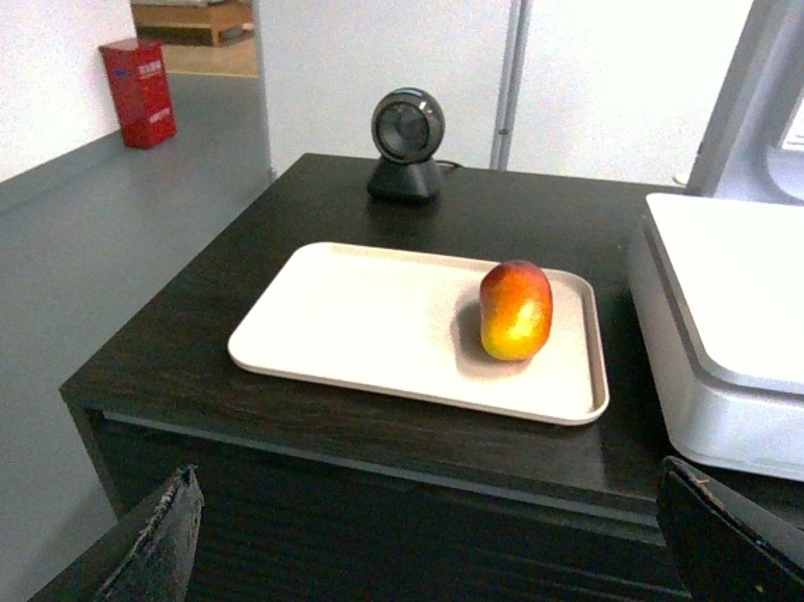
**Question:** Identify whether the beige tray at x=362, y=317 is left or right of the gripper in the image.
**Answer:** The beige tray at x=362, y=317 is positioned to the gripper's left.

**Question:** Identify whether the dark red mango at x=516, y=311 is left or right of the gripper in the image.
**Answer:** The dark red mango at x=516, y=311 is positioned to the gripper's right.

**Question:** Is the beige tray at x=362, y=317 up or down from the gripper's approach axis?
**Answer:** For pointing at the beige tray at x=362, y=317, the required vertical shift in the tool frame is down.

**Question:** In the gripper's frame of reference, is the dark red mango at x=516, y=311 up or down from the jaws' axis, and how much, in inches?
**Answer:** The up/down offset of the dark red mango at x=516, y=311 from the tool axis, in the gripper frame, is 5.1 in down.

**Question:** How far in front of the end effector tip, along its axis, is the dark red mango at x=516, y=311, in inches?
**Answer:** Ignoring sideways offset, the dark red mango at x=516, y=311 is ahead of the fingertips along the approach axis by 12.7 in.

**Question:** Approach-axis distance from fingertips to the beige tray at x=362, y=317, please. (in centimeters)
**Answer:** The beige tray at x=362, y=317 lies ahead of the gripper tips, along the gripper axis, by 38.6 cm.

